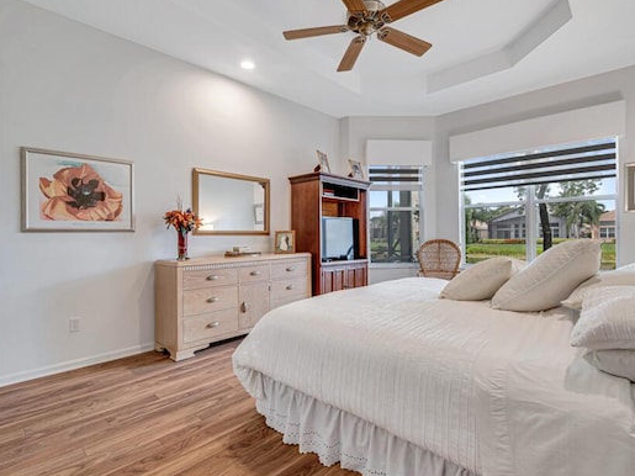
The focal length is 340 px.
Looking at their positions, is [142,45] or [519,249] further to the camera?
[519,249]

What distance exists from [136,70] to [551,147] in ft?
15.1

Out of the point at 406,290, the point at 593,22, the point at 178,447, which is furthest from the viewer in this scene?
the point at 593,22

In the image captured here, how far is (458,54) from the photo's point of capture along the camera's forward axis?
3.81 metres

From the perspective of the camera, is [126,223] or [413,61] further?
[413,61]

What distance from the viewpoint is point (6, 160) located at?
8.39 ft

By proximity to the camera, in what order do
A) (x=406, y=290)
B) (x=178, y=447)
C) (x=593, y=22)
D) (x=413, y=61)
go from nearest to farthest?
(x=178, y=447)
(x=406, y=290)
(x=593, y=22)
(x=413, y=61)

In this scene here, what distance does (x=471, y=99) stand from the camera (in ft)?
14.5

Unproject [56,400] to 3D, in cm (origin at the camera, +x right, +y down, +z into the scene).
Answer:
(-172, 107, 230)

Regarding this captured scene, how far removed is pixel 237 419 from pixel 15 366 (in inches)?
72.7

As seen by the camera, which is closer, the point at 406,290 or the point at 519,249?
the point at 406,290

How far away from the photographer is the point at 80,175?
2.88m

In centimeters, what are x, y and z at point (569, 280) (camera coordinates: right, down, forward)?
(123, 21, 166)

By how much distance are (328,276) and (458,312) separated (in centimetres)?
261

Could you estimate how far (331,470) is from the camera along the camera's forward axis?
1563 millimetres

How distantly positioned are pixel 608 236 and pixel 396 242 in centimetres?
248

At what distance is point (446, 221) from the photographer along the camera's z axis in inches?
195

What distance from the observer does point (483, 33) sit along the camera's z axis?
11.2 ft

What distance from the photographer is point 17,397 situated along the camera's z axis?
234 centimetres

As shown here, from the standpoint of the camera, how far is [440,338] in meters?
1.32

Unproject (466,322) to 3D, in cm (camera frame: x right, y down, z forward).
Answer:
(67, 38, 153)

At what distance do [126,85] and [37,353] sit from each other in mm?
2340

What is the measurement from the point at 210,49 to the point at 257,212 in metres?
1.74
